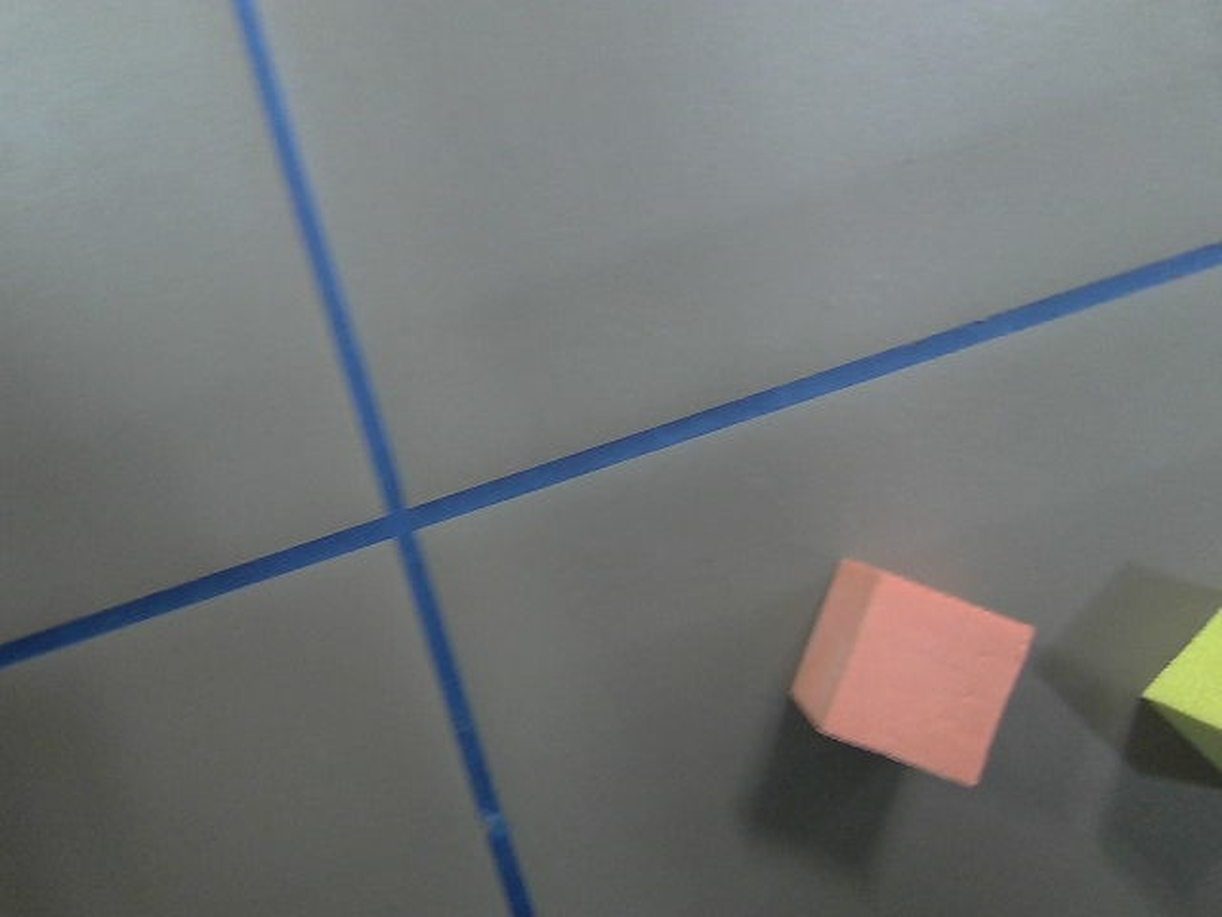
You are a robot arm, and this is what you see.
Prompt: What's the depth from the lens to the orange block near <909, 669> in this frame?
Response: 32 cm

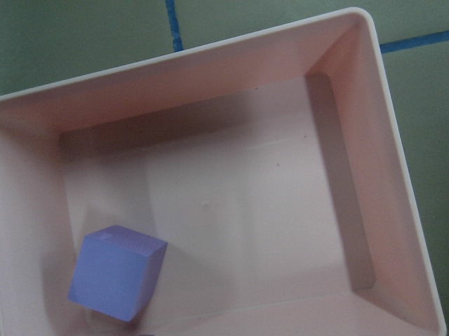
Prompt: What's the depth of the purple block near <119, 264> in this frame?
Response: 29 cm

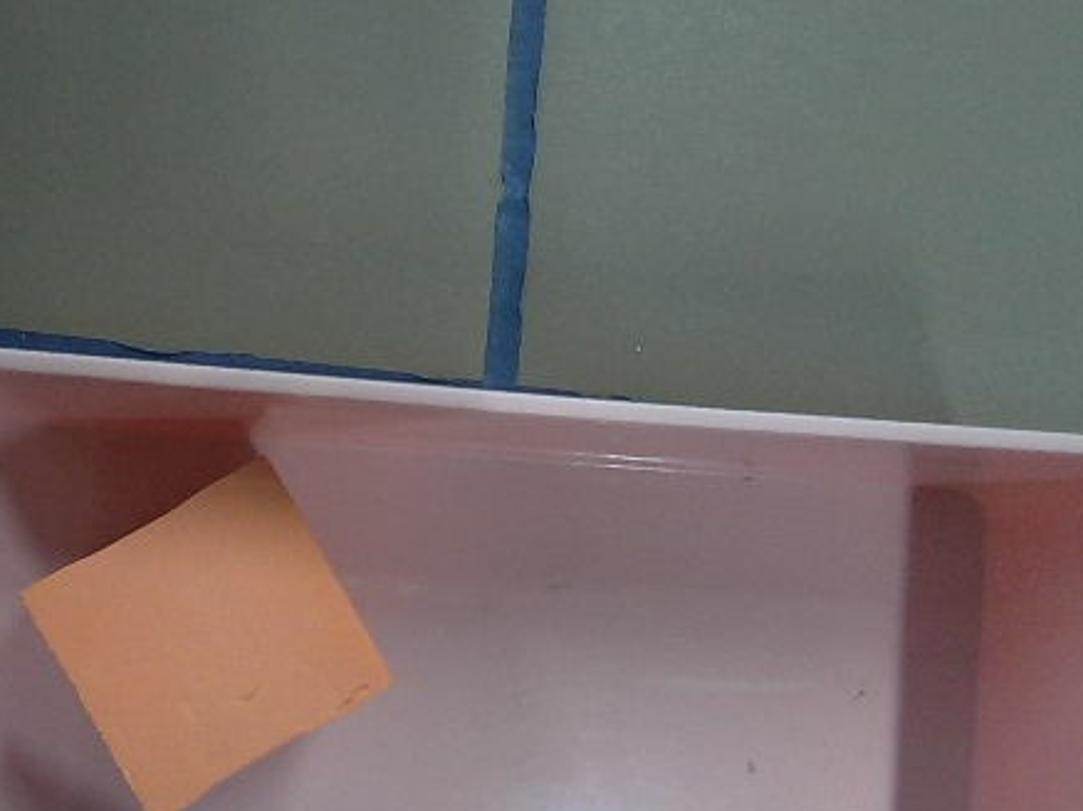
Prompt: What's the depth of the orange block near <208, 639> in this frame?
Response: 26 cm

